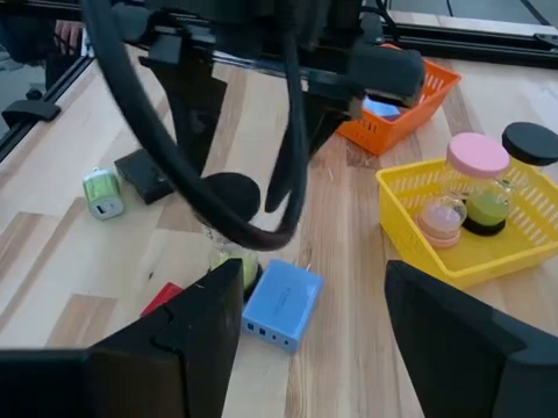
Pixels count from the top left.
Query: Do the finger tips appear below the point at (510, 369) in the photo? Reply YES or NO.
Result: NO.
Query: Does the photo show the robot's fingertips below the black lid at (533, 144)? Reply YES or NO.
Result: YES.
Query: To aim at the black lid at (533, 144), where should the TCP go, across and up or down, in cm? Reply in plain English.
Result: For the TCP to aim directly at the black lid at (533, 144), the required in-plane correction is 18.9 cm right and 0.1 cm up.
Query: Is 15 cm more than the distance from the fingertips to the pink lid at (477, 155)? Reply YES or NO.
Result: NO
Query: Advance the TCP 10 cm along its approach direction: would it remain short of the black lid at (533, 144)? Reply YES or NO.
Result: YES
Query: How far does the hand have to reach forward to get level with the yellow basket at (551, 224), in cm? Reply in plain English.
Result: Along the tool axis, the yellow basket sits beyond the tool tip by 21.0 cm.
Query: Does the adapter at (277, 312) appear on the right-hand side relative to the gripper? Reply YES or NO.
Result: NO
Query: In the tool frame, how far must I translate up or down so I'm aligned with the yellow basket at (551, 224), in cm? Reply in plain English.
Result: In the gripper's frame, the vertical correction needed to align with the yellow basket at (551, 224) is 7.2 cm down.
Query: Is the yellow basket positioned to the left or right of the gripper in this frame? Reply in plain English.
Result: To bring the tool in line with the yellow basket, nudge it right.
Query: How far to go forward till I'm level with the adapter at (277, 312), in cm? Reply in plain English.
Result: The axial distance from the jaws to the adapter at (277, 312) is 13.0 cm.
